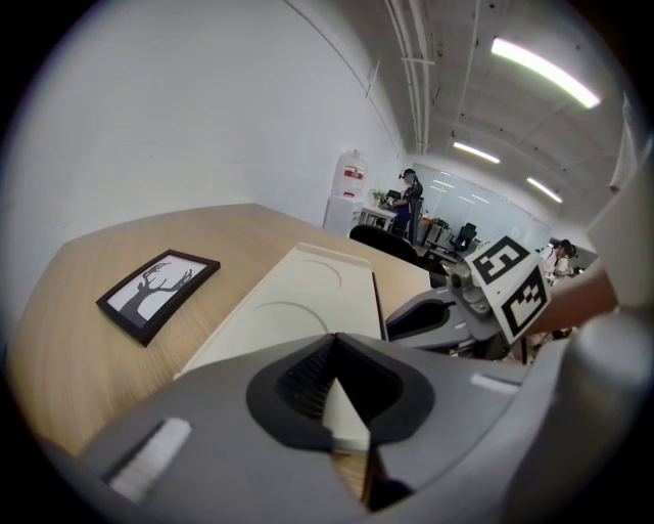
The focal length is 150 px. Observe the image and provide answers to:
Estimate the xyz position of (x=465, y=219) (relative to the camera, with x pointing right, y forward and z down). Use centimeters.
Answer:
(362.3, 325.3, -111.1)

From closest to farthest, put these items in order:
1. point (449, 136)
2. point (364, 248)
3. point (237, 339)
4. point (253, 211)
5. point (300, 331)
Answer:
1. point (237, 339)
2. point (300, 331)
3. point (364, 248)
4. point (253, 211)
5. point (449, 136)

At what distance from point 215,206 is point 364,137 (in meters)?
1.75

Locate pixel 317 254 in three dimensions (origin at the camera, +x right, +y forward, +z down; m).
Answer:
(-0.021, 0.260, -0.011)

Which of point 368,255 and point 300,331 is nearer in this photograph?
point 300,331

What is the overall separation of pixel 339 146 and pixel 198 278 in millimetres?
1554

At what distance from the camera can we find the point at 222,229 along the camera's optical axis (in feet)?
1.42

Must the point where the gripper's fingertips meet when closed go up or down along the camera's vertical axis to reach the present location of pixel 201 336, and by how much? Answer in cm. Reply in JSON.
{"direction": "down", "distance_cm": 4.2}

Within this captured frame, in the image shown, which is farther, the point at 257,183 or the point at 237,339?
the point at 257,183

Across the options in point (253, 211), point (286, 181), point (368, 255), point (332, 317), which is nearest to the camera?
point (332, 317)

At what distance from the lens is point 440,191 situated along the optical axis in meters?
3.38

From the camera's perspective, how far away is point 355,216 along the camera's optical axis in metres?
1.55

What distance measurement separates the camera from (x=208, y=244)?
34.2 centimetres

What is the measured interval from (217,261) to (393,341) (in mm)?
336

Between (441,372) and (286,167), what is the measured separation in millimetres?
1170

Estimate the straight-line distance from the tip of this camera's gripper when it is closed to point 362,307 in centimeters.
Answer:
6.9

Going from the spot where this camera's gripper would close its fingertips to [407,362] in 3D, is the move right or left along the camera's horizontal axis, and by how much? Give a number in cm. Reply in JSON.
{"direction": "right", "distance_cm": 2.7}

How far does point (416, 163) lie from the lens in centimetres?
343.4

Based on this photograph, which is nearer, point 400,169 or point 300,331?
point 300,331

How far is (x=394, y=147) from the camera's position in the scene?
7.973 ft

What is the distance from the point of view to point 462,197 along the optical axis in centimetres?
312.6

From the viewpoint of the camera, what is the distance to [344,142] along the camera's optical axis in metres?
1.28

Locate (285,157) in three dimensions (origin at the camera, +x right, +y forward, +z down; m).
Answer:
(-0.291, 0.883, -0.687)

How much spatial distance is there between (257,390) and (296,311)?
3.91 inches

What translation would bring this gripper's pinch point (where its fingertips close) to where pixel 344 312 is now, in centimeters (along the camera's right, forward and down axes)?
(0.8, 4.8, 0.1)

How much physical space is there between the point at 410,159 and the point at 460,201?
1.75 m

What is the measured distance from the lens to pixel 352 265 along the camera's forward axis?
25.7 centimetres
